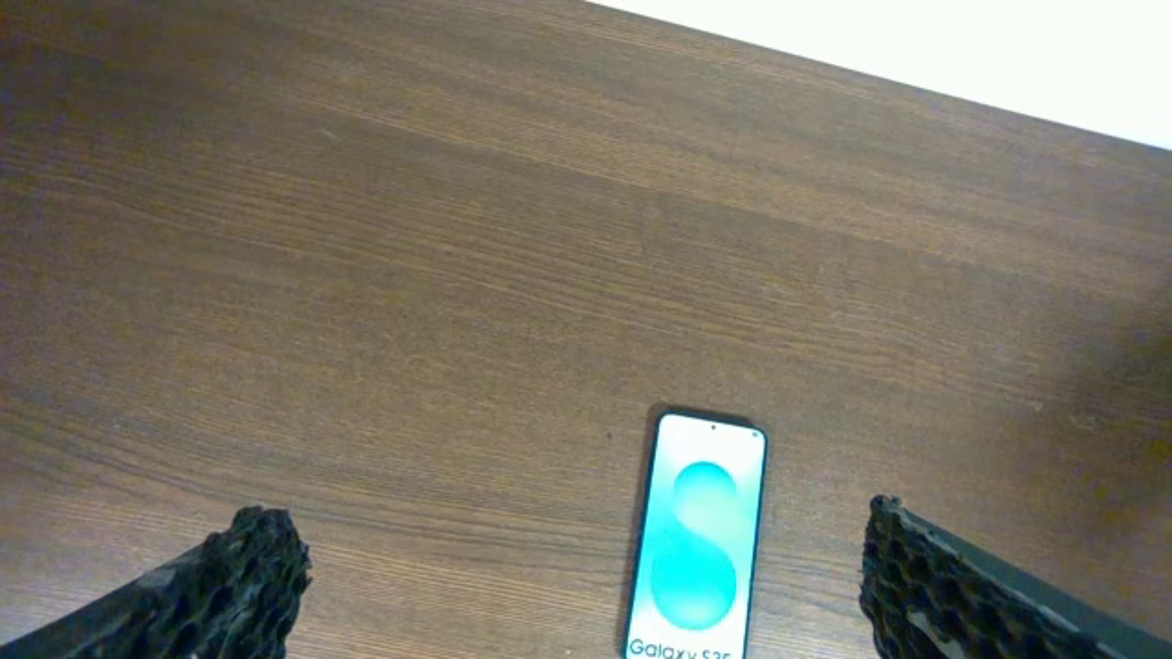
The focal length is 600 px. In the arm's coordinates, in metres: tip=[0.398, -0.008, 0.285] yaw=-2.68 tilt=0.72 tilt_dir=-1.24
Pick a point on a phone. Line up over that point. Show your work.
Phone: pixel (702, 513)
Where the gripper would land: (528, 500)
Error right in the image ≈ 0.110 m
Error up in the image ≈ -0.007 m
Image right, in the arm's axes = (cos(yaw), sin(yaw)) = (cos(-2.68), sin(-2.68)) = (-0.895, -0.445)
Image up, in the arm's axes = (-sin(yaw), cos(yaw)) = (0.445, -0.895)
Move = error right × image right + error up × image up = 0.110 × (-0.895, -0.445) + (-0.007) × (0.445, -0.895) = (-0.102, -0.043) m
Target = tip + move = (0.398, -0.008) + (-0.102, -0.043) = (0.296, -0.051) m
Length of the move = √((-0.102)² + (-0.043)²) = 0.111 m
Lined up before moving (within 0.02 m)? 0.111 ≥ 0.02, so no
